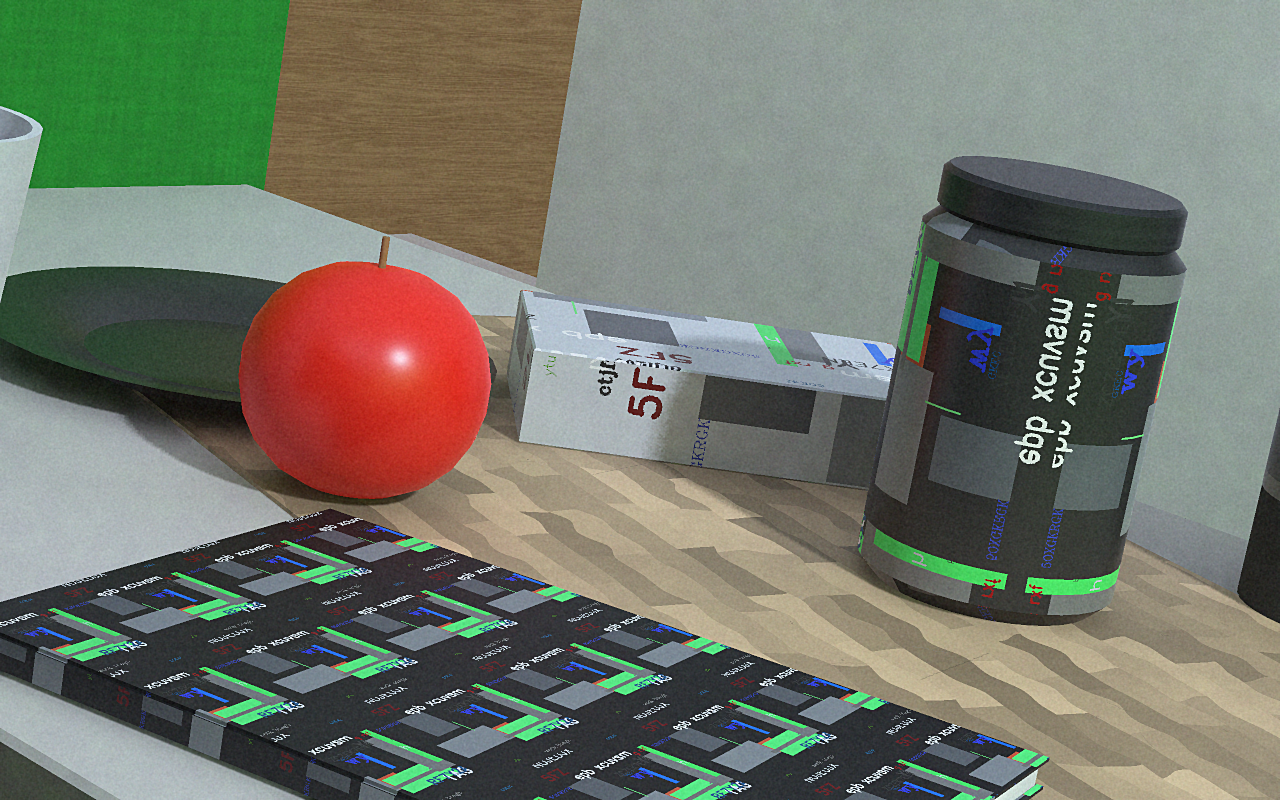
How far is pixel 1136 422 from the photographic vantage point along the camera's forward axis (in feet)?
2.770

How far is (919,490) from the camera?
84.9 centimetres

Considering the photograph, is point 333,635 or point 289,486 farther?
point 289,486

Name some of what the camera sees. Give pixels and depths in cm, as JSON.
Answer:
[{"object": "jar", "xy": [1023, 390], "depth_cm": 82.7}]

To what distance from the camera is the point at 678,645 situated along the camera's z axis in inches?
29.41

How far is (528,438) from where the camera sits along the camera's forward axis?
96.3 cm

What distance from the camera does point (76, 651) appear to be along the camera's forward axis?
0.664m

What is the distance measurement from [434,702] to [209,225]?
0.620 meters

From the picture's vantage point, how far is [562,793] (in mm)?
629

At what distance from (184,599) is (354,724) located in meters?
0.088

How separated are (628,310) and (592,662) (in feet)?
1.119

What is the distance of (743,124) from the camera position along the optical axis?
1481mm

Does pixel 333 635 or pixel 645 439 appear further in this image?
pixel 645 439

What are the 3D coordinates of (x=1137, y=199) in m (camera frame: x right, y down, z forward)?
(0.159, -0.064, 0.843)

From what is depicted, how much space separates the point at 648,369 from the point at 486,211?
3741 mm

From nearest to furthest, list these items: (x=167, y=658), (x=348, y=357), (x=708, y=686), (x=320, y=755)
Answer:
(x=320, y=755) < (x=167, y=658) < (x=708, y=686) < (x=348, y=357)

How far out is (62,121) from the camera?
49.87 inches

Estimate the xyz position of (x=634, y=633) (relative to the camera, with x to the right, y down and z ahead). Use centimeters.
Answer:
(-0.2, 6.6, 75.0)
